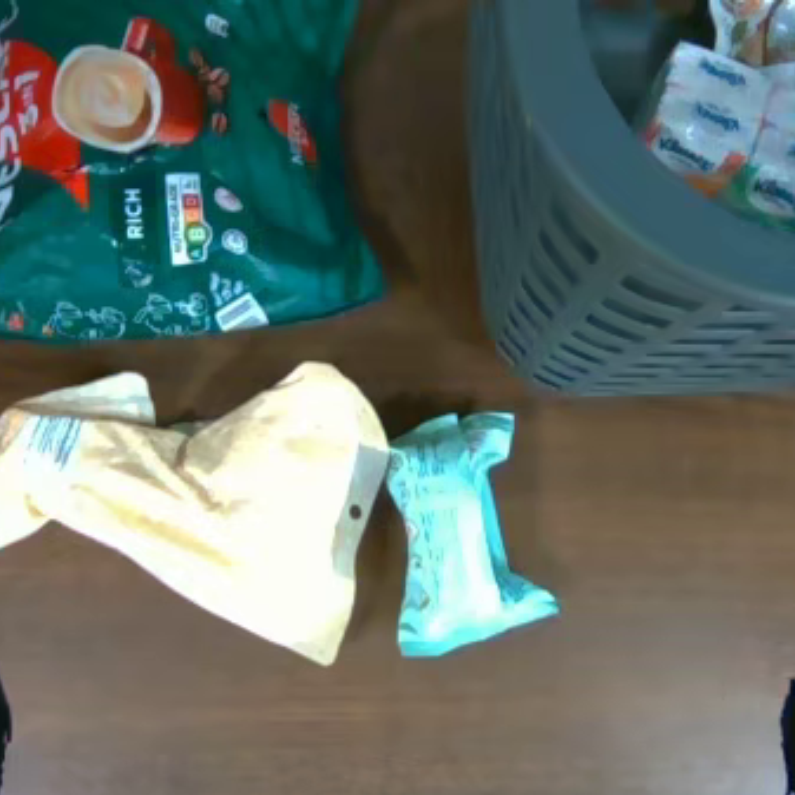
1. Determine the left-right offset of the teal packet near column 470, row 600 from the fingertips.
Looks like 0.023 m to the right.
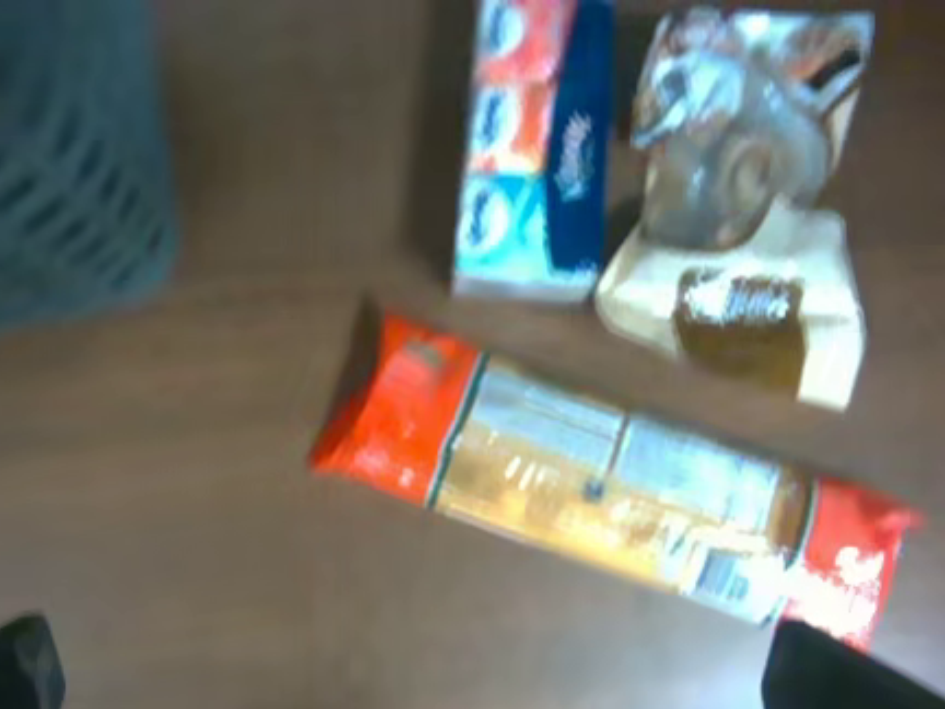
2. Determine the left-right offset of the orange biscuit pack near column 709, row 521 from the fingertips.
Looks like 0.146 m to the right.
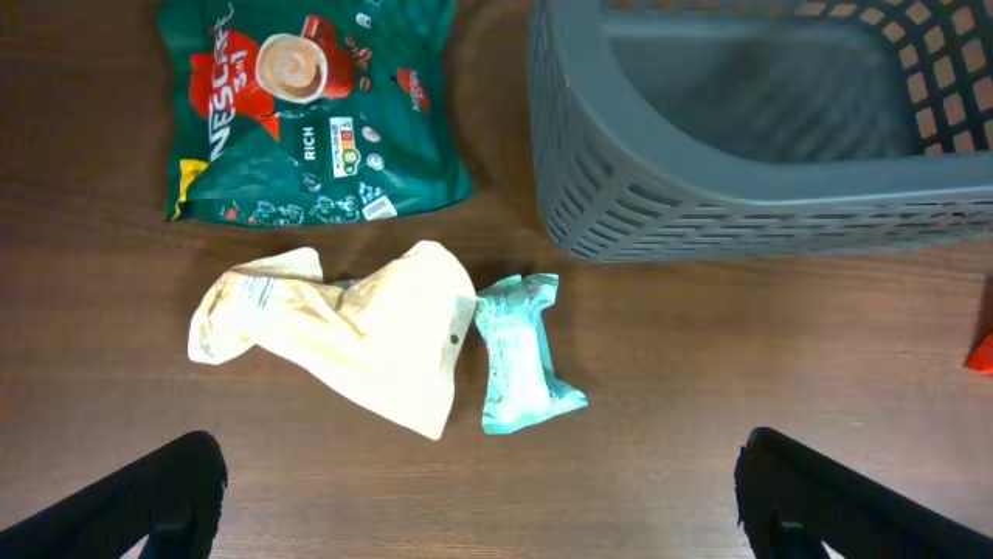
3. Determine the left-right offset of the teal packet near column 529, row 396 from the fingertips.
Looks like 0.023 m to the right.
